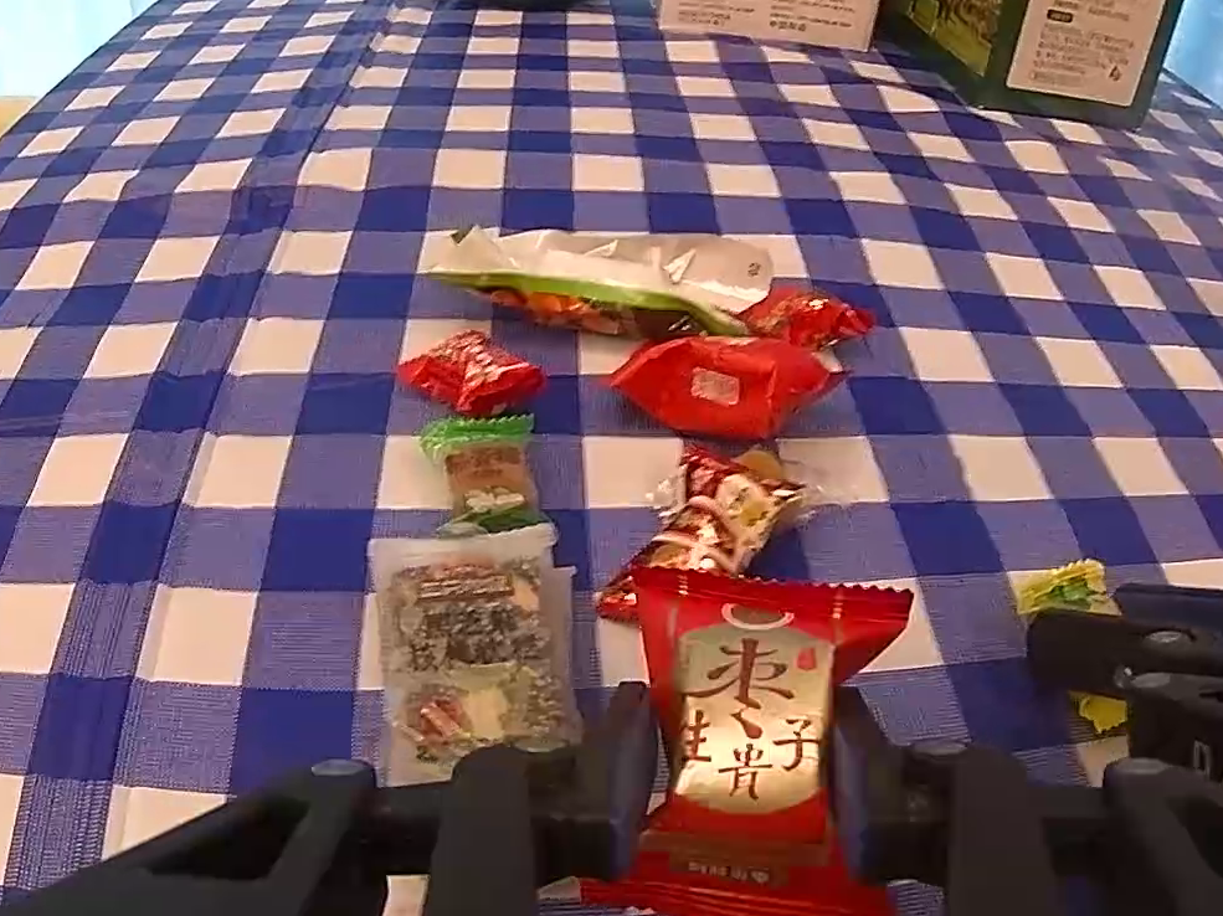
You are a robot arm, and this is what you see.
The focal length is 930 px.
1. If the small red candy at (472, 372) and the plump red packet at (726, 385) were packed into a tray keeping their left-to-right order from the photo, which end would the small red candy at (472, 372) go in, left or right?
left
2. After rotating the image 180 degrees, is the small red candy at (472, 372) on the left or right of the red date snack packet at (758, 726)?
right
3. If the picture were rotated 90 degrees to the left, would the green-ended candy at (487, 472) sit below or above the red date snack packet at (758, 726)?
below
4. Which side of the plump red packet at (726, 385), right or left in the camera view, faces away from the green-ended candy at (487, 472)?
right
